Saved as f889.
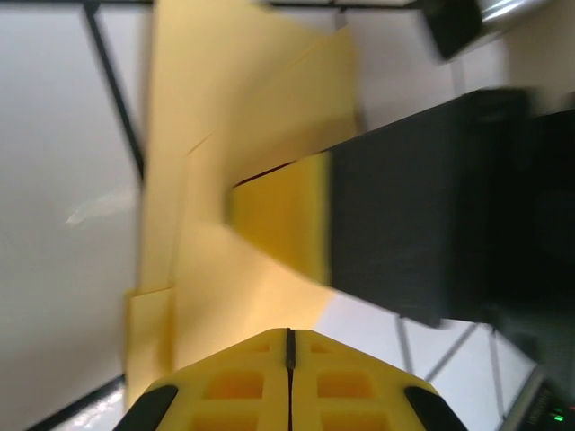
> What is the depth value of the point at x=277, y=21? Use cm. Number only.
13
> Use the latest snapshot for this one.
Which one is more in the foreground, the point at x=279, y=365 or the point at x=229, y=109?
point at x=279, y=365
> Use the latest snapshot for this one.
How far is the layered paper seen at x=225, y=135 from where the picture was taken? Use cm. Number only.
12
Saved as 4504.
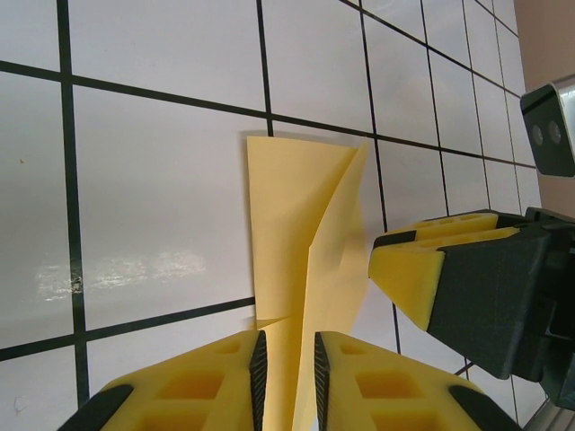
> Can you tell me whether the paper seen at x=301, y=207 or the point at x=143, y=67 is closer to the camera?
point at x=143, y=67
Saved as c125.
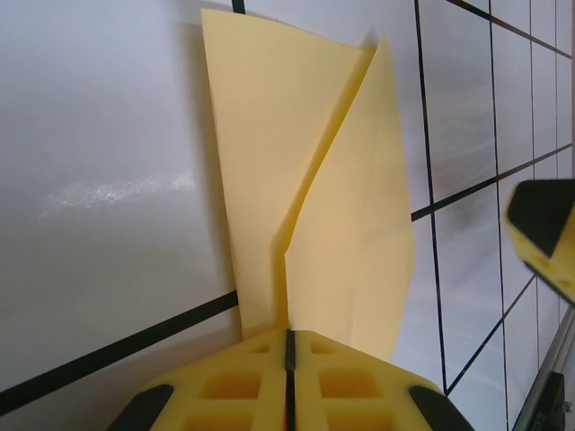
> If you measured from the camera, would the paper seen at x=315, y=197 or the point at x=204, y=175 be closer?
point at x=204, y=175
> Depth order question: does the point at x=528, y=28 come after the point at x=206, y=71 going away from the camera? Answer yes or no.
yes
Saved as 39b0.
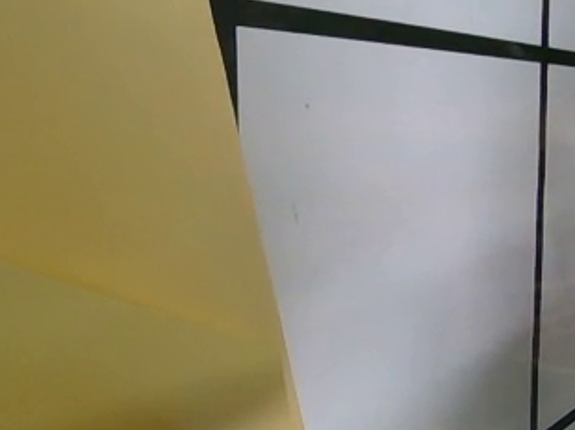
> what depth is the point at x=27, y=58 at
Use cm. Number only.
8
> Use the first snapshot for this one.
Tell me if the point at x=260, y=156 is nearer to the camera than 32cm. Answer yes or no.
yes
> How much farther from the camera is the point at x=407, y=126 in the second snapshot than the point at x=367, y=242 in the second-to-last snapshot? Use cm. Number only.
17
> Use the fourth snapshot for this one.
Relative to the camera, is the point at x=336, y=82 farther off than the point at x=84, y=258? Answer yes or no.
yes
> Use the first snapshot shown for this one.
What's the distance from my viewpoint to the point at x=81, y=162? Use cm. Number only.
9
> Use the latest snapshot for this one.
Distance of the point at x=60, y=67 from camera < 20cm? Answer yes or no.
yes
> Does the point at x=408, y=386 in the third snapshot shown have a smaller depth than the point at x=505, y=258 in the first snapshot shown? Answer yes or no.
yes
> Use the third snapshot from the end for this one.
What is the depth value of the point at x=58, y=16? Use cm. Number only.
14
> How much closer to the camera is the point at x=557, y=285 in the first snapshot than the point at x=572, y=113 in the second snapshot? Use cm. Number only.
7
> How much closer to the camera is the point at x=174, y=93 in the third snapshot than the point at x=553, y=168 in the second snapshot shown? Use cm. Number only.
8
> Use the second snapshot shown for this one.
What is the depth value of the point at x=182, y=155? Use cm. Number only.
17
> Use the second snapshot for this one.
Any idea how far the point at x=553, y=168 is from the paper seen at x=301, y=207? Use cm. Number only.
13
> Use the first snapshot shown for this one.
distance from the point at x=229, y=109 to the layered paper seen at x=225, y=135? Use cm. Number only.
1
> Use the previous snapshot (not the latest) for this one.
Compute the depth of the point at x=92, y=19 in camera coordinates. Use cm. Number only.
7
